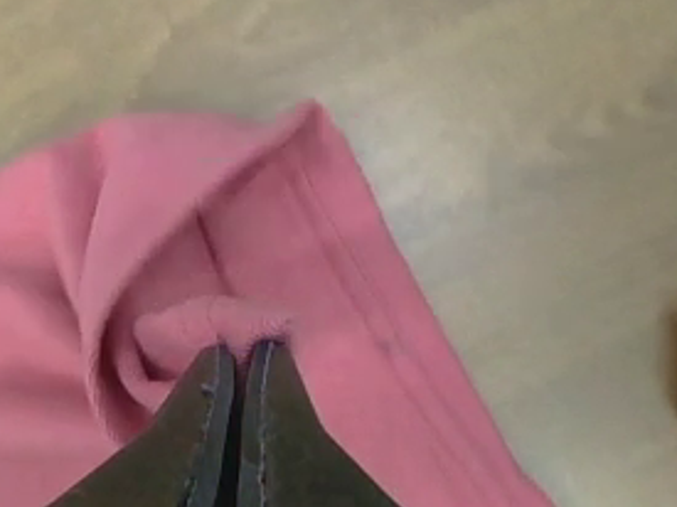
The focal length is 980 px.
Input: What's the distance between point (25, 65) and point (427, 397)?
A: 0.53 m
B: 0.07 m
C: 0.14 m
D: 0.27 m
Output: C: 0.14 m
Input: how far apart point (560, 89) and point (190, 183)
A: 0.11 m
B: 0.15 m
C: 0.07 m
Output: A: 0.11 m
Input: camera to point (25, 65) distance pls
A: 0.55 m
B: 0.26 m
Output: B: 0.26 m
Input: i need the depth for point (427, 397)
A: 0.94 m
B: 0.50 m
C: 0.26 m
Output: C: 0.26 m
